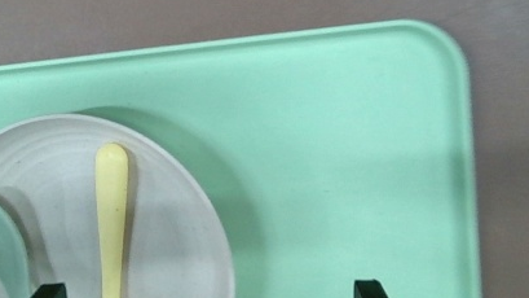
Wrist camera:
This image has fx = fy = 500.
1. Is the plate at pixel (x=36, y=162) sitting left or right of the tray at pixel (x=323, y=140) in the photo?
left
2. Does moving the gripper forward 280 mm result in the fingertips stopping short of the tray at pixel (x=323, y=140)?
nope
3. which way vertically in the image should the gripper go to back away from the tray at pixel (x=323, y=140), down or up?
down
